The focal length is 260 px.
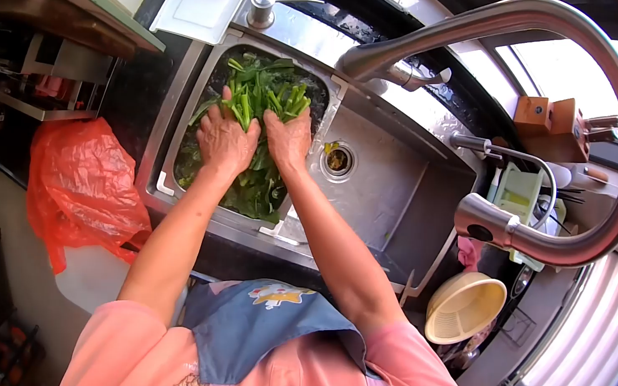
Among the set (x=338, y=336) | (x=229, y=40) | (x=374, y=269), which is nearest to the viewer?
(x=338, y=336)

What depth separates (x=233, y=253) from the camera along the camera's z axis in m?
0.476

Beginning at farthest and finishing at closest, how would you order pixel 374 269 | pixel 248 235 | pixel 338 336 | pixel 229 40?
pixel 248 235
pixel 229 40
pixel 374 269
pixel 338 336

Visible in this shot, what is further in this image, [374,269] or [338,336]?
[374,269]

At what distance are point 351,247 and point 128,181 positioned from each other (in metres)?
0.357

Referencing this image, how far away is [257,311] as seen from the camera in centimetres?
33.1

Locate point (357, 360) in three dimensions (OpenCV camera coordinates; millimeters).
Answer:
(55, 170, 218)

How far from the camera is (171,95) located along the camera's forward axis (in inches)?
14.64

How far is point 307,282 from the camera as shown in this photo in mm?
526

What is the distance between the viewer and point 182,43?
0.348 meters

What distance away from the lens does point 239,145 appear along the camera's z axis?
1.321ft

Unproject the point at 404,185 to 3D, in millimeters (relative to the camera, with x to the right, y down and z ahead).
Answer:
(312, -23, 790)

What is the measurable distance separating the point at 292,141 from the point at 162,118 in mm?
234

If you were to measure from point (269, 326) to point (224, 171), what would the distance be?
236 mm

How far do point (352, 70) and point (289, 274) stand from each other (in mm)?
417

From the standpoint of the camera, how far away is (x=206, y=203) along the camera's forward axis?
14.07 inches

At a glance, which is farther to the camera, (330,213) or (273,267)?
(273,267)

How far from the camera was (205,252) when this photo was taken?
47.1 centimetres

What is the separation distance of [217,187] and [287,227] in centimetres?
25.0

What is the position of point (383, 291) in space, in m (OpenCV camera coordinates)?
(0.104, 0.131, 0.318)

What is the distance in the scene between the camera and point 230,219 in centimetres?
49.2

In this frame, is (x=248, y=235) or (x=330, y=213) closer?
(x=330, y=213)

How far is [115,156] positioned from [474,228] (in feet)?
1.670
